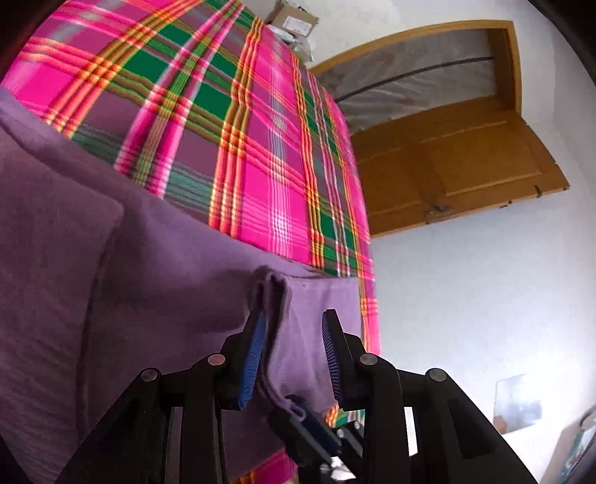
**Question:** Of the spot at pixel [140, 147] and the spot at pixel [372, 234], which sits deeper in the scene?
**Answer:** spot at pixel [372, 234]

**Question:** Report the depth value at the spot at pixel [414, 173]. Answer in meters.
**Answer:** 1.322

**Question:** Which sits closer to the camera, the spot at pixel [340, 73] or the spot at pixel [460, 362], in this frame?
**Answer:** spot at pixel [460, 362]

